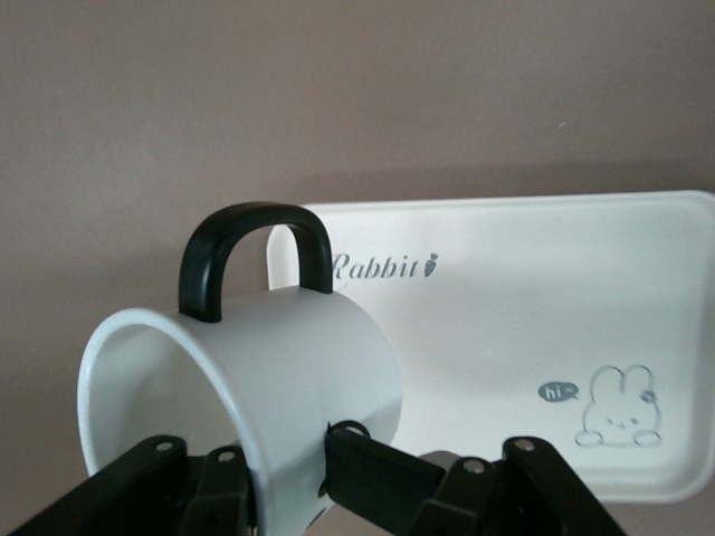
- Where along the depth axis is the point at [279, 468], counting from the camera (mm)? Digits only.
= 112
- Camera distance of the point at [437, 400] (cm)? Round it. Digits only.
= 32
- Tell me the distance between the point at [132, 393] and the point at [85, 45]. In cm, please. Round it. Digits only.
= 26
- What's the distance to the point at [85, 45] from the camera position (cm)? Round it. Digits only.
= 29
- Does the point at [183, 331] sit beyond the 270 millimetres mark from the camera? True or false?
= false
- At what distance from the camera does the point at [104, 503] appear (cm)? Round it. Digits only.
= 9
